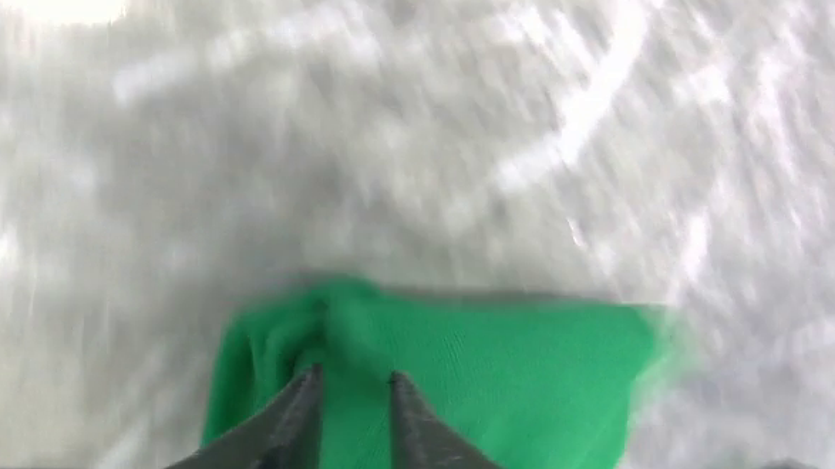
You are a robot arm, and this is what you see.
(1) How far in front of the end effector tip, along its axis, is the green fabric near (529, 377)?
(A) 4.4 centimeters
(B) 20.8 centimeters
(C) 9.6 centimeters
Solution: A
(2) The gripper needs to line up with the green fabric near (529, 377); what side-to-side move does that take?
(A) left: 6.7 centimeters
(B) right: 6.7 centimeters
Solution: B
